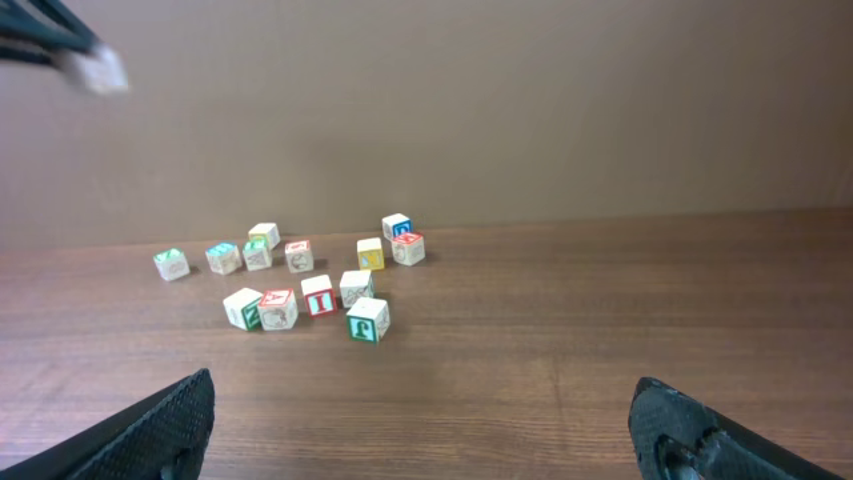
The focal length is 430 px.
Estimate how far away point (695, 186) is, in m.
0.585
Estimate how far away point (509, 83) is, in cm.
55.0
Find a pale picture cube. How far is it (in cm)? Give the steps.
Location: (368, 318)
Opposite edges: (346, 316), (390, 323)
Apparent size = √((390 - 346)² + (323 - 316)²) = 45 px
True size ≈ 4.2 cm
Distance = focal length × true size / apparent size = 430 × 4.2 / 45 = 40.1 cm
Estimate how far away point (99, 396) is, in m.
0.375
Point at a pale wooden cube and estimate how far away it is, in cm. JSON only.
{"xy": [169, 260], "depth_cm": 55.6}
